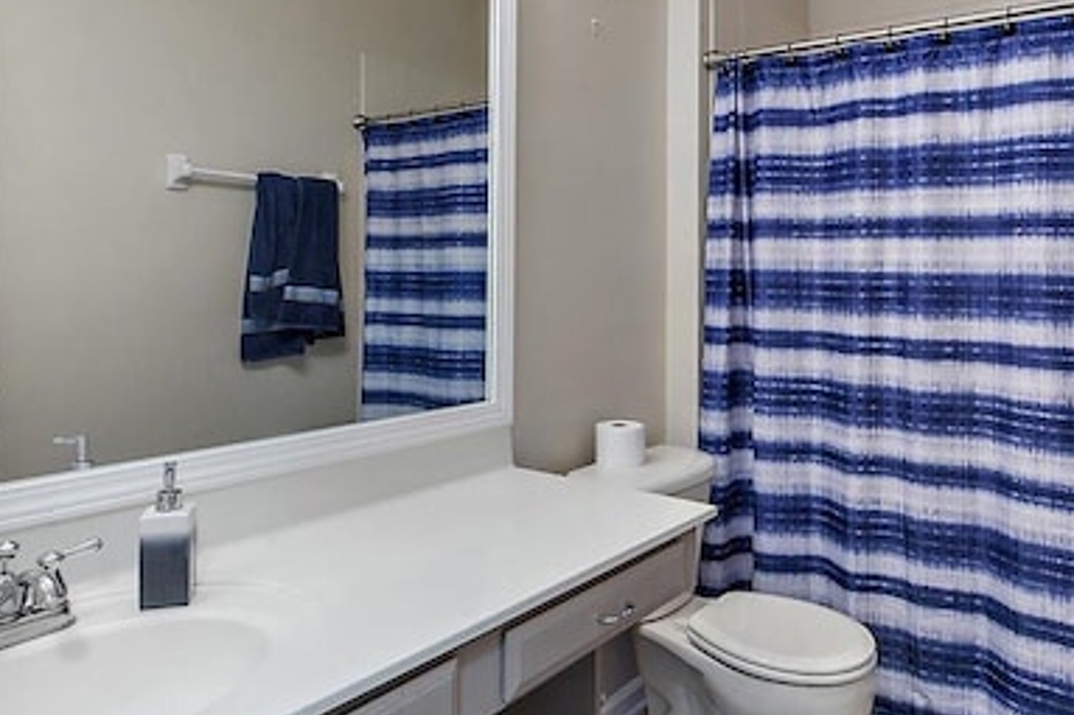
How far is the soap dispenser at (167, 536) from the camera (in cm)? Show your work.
Edges: (167, 461), (167, 609)
Real size ≈ 19.1 cm
Apparent size = 609 − 461 = 148 px
Focal length ≈ 810 px
Distance = focal length × real size ÷ apparent size = 810 × 19.1 ÷ 148 = 104.5 cm
